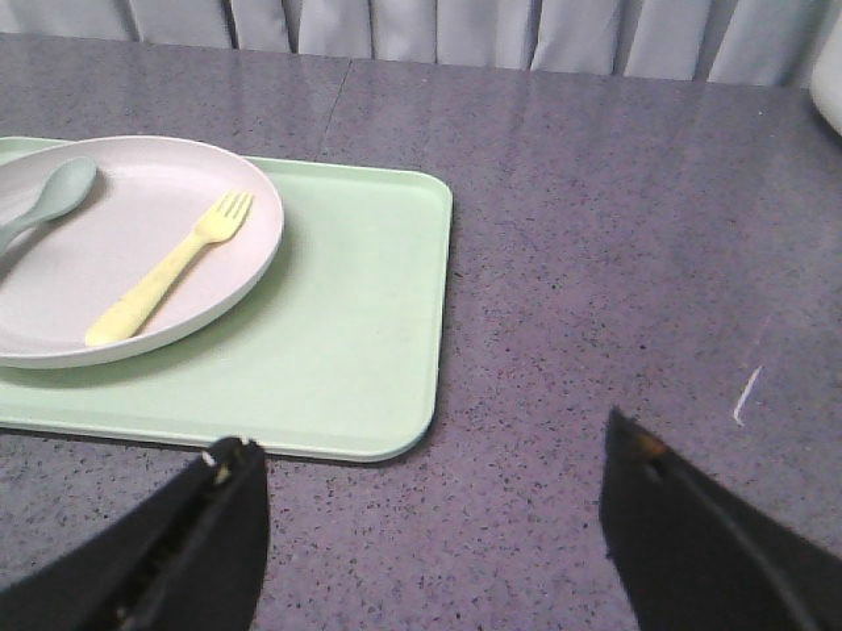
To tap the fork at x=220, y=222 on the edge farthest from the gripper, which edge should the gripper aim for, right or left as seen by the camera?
left

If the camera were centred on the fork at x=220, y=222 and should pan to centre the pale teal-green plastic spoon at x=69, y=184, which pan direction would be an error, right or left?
right

